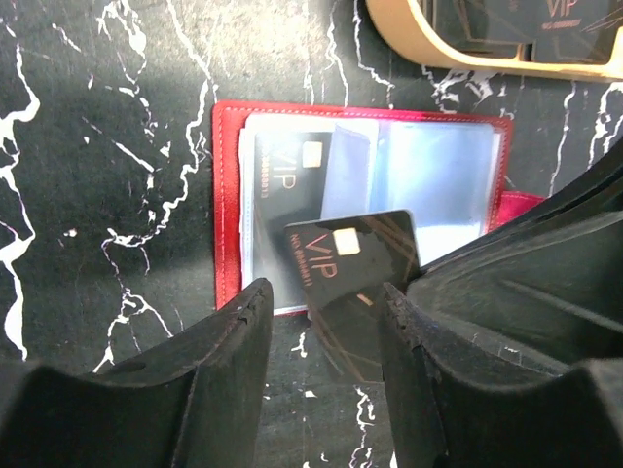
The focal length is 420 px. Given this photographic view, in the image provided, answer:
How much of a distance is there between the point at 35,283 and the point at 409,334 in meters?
0.16

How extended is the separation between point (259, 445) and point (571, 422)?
241 mm

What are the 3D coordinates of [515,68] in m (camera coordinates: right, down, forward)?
(0.089, -0.072, 0.178)

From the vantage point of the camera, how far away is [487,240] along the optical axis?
0.505 ft

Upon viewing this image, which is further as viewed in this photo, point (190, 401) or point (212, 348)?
point (212, 348)

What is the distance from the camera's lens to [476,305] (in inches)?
6.13

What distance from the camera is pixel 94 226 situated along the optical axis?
0.590 feet

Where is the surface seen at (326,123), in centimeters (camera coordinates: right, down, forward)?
(0.7, -4.9, 18.8)

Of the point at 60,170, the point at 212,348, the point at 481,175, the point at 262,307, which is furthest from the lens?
the point at 481,175

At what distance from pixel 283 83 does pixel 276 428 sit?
0.621 feet

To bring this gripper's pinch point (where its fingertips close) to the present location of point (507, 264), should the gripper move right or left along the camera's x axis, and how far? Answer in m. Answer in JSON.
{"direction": "right", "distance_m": 0.065}

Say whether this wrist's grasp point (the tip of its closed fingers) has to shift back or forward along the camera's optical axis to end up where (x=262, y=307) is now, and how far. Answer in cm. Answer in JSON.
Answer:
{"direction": "back", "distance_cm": 2.0}

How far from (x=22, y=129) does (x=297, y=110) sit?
107 millimetres

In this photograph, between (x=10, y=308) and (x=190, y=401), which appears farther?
(x=10, y=308)

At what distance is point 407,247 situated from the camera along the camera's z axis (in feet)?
0.54

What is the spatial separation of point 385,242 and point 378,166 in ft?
0.17

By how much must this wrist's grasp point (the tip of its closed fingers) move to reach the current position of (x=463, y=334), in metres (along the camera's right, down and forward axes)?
(0.055, 0.020, 0.012)

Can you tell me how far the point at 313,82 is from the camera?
18.9cm

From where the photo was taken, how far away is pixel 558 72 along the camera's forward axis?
203 millimetres

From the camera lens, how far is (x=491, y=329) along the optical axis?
0.16 meters

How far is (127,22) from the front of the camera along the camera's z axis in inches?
6.33

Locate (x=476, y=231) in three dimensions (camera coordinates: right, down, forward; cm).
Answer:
(9.3, -0.1, 23.2)

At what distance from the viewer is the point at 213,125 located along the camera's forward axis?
179 millimetres

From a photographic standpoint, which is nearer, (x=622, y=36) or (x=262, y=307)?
(x=262, y=307)

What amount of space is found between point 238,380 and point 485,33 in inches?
6.84

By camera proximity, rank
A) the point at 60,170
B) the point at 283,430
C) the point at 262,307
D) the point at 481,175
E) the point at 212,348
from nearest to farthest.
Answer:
the point at 212,348 → the point at 262,307 → the point at 60,170 → the point at 481,175 → the point at 283,430

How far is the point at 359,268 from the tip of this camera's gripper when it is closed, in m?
0.02
